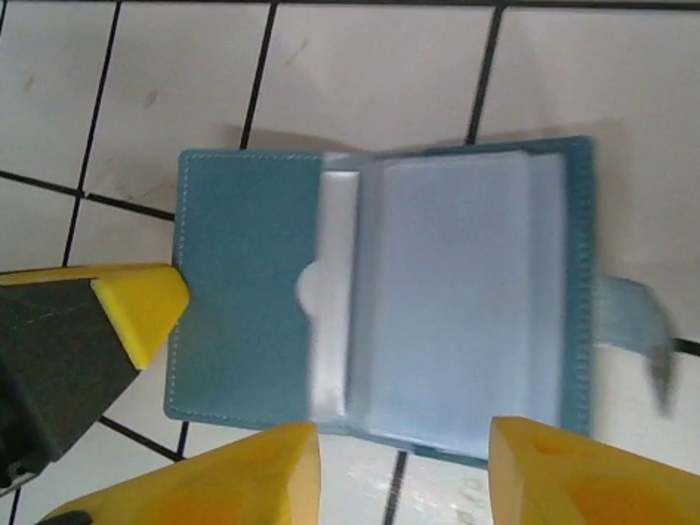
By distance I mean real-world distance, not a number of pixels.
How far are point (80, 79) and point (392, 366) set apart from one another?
0.227 metres

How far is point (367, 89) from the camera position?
0.219 metres

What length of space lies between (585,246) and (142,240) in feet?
0.646

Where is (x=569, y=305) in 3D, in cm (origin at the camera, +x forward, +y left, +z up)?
(17.1, -6.5, -1.3)

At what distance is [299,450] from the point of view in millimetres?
81

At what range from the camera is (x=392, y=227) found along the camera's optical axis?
0.655ft

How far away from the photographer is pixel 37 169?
31.8 centimetres

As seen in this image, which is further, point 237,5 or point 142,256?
point 142,256

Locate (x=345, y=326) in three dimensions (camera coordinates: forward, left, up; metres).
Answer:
(0.210, 0.001, -0.022)

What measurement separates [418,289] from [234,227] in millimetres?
73

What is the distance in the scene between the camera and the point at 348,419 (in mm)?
207

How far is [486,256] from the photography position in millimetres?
186

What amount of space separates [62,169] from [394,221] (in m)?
0.199

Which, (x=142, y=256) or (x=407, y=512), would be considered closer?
(x=407, y=512)

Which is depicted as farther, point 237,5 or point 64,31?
point 64,31

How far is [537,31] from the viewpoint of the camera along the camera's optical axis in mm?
187

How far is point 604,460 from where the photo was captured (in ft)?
0.238

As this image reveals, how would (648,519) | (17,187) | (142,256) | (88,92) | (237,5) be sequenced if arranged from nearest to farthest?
1. (648,519)
2. (237,5)
3. (142,256)
4. (88,92)
5. (17,187)

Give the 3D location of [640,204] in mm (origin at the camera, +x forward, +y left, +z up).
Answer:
(170, -87, 17)

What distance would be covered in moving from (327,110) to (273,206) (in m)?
0.045

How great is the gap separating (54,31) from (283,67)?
16.0cm

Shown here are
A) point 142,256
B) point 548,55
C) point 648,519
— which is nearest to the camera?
point 648,519

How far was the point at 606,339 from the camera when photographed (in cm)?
17.3
